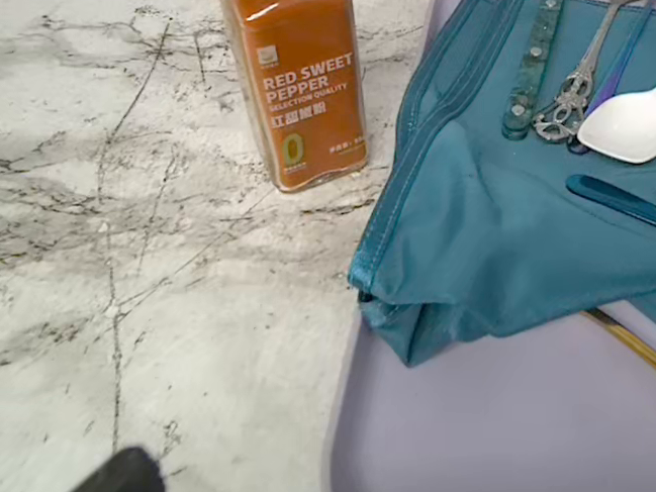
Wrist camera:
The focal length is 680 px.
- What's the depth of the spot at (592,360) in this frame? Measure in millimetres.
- 227 millimetres
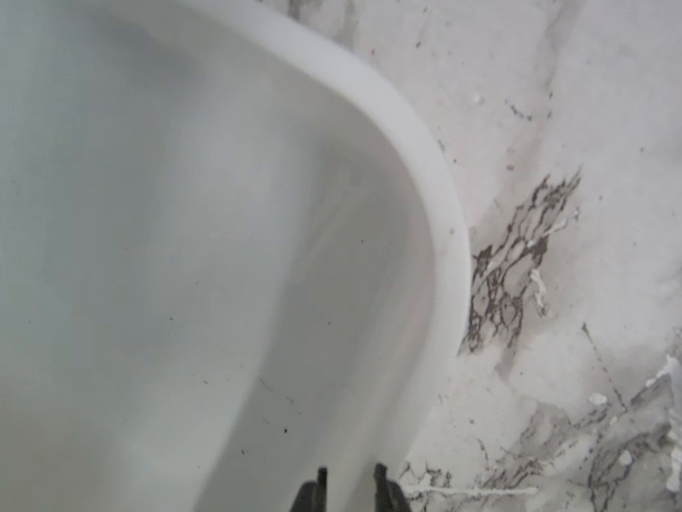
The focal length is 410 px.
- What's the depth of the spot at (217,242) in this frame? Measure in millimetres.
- 180 millimetres
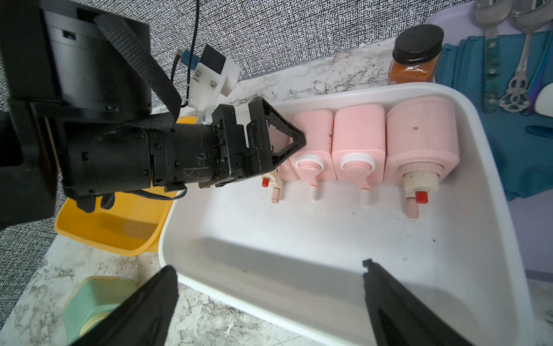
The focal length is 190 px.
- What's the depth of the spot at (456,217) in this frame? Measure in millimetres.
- 197 millimetres
